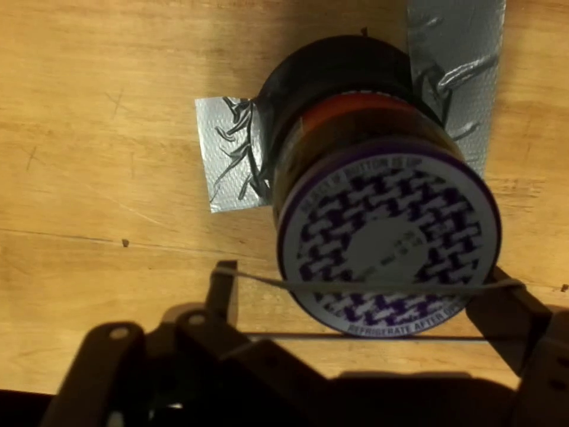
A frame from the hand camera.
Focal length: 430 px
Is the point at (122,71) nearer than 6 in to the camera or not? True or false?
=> false
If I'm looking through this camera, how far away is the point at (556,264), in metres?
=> approximately 0.291 m
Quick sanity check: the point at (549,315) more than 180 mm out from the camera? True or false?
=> false
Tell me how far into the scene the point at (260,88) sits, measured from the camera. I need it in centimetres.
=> approximately 24.5 cm
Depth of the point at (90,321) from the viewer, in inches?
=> approximately 12.6 in
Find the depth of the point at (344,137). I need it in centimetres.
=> approximately 13.5 cm
